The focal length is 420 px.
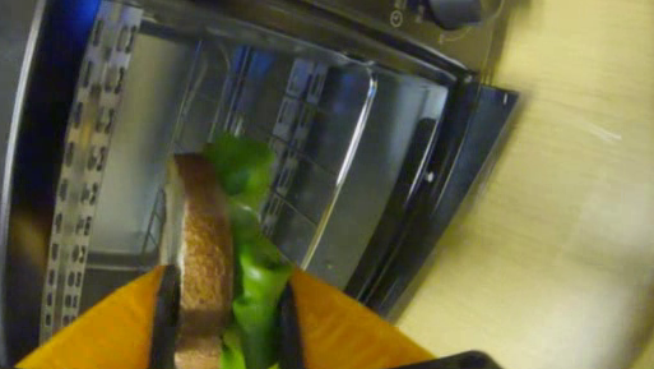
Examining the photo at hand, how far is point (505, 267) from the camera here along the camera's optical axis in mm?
193

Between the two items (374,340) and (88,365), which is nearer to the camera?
(88,365)

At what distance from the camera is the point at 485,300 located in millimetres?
198

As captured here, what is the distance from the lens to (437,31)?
0.492 feet

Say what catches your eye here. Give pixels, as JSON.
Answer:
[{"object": "open toaster oven", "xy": [241, 54]}]

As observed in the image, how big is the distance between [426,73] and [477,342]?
0.16m

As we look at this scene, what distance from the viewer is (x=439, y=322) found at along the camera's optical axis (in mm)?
216

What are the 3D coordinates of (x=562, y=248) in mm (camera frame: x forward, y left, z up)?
(172, -112, -39)

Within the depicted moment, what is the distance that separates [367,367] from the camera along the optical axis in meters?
0.09

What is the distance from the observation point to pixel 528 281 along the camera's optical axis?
182mm

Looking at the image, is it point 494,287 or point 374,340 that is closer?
point 374,340

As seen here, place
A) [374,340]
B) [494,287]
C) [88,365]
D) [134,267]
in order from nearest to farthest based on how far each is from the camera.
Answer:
[88,365] < [374,340] < [494,287] < [134,267]

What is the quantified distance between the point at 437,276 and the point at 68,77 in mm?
205

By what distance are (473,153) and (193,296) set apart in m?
0.14

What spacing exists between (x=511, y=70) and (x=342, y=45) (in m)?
0.11

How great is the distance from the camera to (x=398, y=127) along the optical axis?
21.1 centimetres

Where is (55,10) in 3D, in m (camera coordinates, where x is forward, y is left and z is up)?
(0.074, 0.062, 0.045)

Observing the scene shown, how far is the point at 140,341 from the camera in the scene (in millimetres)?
91
